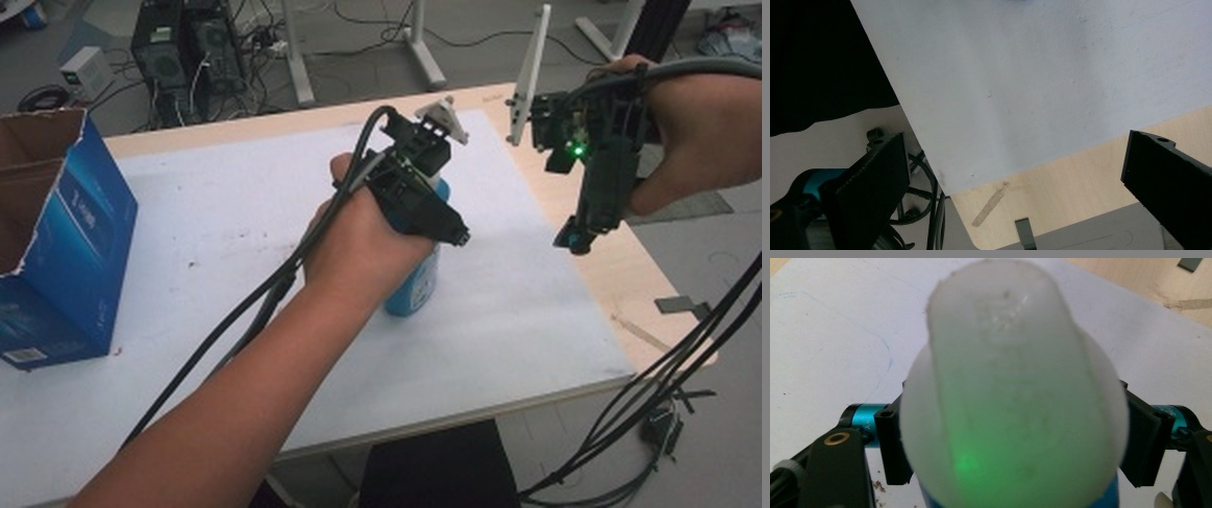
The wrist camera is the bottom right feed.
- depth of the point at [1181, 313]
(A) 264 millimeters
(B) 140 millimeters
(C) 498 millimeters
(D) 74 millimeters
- (A)
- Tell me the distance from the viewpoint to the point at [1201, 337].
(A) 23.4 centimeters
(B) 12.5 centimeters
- (A)
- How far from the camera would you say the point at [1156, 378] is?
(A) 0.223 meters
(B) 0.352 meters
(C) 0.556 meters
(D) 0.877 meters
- (A)
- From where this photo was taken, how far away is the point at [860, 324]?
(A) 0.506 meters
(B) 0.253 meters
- (B)
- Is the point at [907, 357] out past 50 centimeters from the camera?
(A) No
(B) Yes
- (A)
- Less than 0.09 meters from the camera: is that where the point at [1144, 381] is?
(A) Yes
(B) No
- (B)
